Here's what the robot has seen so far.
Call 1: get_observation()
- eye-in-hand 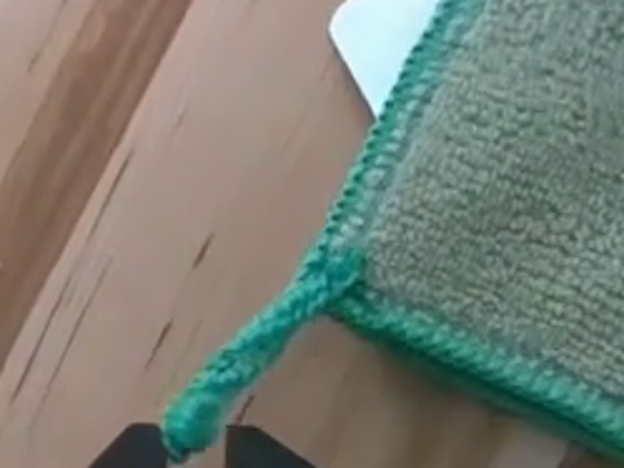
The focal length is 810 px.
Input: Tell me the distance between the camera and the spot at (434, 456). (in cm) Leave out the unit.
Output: 14.1
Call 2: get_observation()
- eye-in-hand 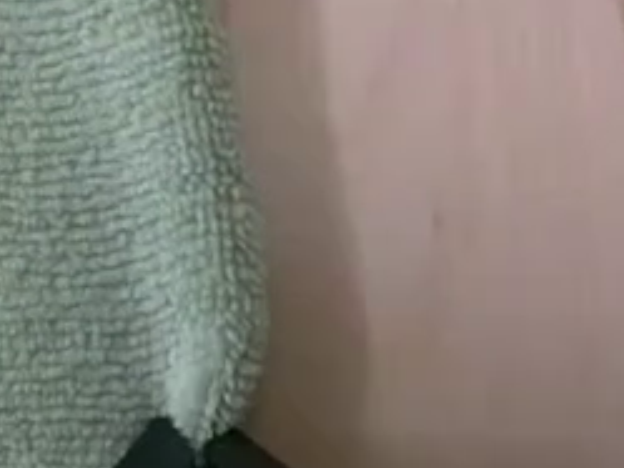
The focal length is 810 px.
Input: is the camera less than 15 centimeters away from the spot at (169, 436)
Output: yes
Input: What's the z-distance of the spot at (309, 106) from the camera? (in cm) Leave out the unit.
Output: 10.9
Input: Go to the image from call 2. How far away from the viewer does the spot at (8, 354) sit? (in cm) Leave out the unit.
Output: 9.9
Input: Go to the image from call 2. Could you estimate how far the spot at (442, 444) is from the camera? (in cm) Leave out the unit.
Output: 10.7
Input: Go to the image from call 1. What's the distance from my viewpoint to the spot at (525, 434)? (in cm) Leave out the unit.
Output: 14.1
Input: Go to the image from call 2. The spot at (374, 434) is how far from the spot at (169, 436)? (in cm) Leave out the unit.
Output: 2.7
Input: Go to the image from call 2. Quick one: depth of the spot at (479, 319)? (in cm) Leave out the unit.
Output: 10.9
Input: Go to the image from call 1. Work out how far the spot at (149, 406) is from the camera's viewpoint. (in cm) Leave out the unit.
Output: 14.6
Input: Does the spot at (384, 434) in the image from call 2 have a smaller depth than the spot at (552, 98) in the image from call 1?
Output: yes
